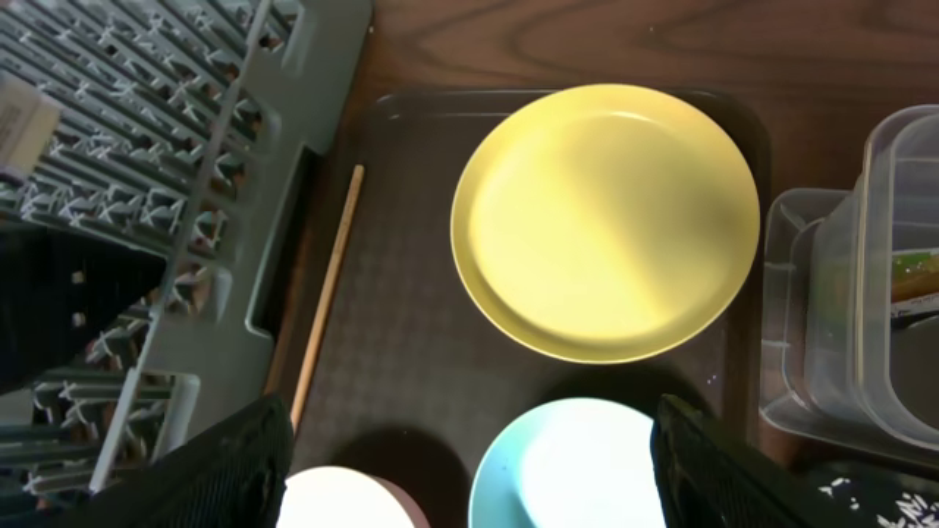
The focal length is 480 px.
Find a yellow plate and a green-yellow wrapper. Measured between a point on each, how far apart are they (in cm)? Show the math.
Yellow plate: pixel (605, 220), depth ≈ 31.0 cm
Green-yellow wrapper: pixel (916, 276), depth ≈ 23.8 cm
Offset in the image plane ≈ 14.1 cm
Depth offset = 31.0 - 23.8 = 7.2 cm
Distance = √(offset in the image plane² + depth offset²) = √(14.1² + 7.2²) = 15.8 cm
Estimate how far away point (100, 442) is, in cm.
35.9
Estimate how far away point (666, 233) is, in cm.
29.6
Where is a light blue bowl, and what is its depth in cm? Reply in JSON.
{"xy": [578, 470], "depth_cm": 27.2}
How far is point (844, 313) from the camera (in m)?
0.20
